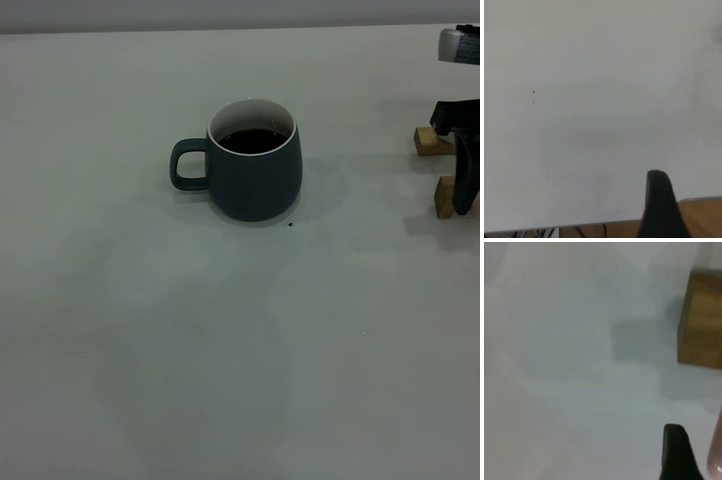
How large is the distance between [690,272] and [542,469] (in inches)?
6.73

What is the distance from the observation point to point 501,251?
0.154 meters

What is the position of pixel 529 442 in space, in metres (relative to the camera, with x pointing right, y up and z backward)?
(-0.052, -0.057, -0.215)

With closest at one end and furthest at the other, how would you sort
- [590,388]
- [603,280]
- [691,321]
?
[691,321]
[603,280]
[590,388]

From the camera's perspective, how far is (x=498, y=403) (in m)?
0.203

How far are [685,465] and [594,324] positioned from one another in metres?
0.094

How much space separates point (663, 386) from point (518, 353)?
0.087 meters

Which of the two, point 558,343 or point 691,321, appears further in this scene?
point 558,343

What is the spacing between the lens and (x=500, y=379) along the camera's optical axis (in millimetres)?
193

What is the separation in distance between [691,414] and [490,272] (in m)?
0.138

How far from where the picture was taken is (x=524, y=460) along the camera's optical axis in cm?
22.4

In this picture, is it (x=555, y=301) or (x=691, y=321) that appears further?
(x=555, y=301)

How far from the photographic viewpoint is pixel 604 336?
166 mm

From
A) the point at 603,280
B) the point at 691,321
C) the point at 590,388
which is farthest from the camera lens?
the point at 590,388

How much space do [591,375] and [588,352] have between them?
1.5 cm

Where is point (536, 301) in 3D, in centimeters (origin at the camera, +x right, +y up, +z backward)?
(-3.5, 3.2, -16.3)

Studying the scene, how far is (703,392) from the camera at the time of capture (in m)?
0.170

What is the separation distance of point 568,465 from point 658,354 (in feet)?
0.362

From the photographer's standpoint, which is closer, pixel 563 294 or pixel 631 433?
pixel 563 294

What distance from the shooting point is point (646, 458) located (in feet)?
0.664

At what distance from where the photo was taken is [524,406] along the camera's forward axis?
20.0cm

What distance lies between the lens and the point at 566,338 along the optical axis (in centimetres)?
17.1

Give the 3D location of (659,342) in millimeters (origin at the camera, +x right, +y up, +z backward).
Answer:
(31, 10, -161)
